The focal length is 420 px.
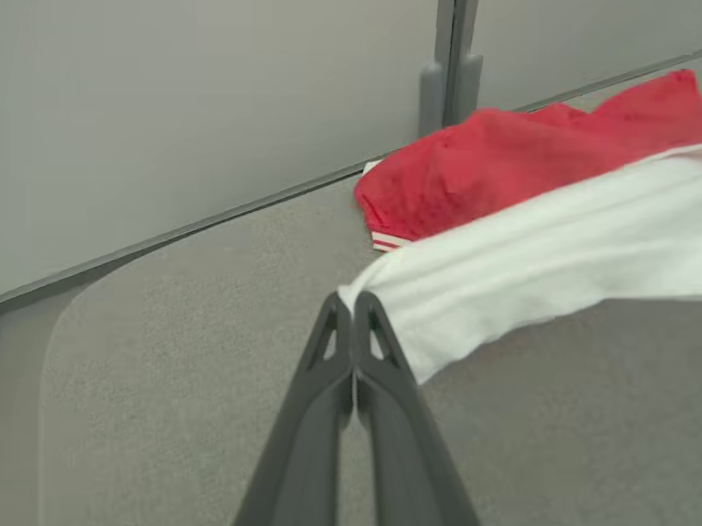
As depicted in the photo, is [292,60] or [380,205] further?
[292,60]

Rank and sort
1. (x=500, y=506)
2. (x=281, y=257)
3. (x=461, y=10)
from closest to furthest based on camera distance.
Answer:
(x=500, y=506)
(x=281, y=257)
(x=461, y=10)

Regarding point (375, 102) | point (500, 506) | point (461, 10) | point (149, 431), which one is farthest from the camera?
point (375, 102)

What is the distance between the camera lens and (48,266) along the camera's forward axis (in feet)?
2.364

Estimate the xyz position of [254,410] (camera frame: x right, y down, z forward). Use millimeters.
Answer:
(-70, 107, 306)

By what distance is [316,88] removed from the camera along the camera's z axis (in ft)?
2.145

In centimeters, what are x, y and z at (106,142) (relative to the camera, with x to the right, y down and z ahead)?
(-33.8, -16.8, 59.0)

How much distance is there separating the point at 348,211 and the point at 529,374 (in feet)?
0.709

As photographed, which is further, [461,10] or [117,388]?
[461,10]

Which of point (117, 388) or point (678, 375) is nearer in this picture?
point (678, 375)

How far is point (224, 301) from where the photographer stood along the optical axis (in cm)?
36.5

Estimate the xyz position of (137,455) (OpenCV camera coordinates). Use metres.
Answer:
(-0.154, 0.139, 0.302)

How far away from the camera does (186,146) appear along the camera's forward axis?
64.5 cm

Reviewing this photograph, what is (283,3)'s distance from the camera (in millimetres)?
541

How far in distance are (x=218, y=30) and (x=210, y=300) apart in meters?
0.369

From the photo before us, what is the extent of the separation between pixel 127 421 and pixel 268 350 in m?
0.118

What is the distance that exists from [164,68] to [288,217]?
0.988ft

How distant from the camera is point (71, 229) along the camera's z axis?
0.681 metres

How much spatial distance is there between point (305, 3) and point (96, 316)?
45.8 cm

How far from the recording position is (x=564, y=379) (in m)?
0.288

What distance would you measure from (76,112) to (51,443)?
1.377ft

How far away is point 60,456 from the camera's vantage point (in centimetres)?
31.4

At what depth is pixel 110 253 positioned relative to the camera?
2.461ft
